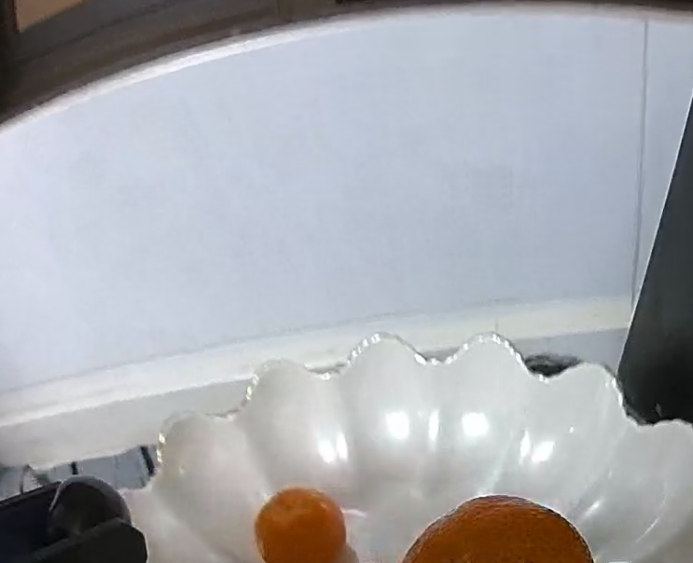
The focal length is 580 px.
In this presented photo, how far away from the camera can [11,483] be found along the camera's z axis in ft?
1.231

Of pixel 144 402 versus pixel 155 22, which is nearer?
pixel 144 402

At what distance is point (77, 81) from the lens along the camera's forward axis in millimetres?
381

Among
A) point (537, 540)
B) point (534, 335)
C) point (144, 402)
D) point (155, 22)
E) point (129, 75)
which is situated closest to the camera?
point (537, 540)

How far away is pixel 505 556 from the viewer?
0.094 metres

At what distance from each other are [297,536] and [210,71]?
0.254 metres

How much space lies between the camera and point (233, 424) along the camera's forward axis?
0.996 feet

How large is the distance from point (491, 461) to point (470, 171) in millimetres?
167

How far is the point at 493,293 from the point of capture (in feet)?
1.189

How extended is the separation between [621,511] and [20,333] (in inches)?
16.32

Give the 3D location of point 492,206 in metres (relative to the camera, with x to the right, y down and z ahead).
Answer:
(0.086, -0.047, 0.339)

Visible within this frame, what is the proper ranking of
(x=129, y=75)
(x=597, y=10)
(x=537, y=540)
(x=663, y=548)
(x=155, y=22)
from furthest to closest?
(x=155, y=22)
(x=129, y=75)
(x=597, y=10)
(x=663, y=548)
(x=537, y=540)

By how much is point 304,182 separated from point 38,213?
0.183 metres

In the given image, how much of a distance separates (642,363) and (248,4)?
39.2 cm

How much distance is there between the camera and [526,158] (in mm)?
326

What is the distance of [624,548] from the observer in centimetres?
20.8

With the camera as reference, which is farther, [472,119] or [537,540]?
[472,119]

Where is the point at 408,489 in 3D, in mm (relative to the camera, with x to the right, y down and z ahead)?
(32, 111, 291)

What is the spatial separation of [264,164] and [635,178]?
0.733 ft

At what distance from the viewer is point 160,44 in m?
0.421

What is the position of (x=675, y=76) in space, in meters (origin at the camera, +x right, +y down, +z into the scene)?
(0.185, -0.136, 0.294)

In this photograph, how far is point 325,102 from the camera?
320 millimetres

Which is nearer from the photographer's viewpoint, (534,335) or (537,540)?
(537,540)
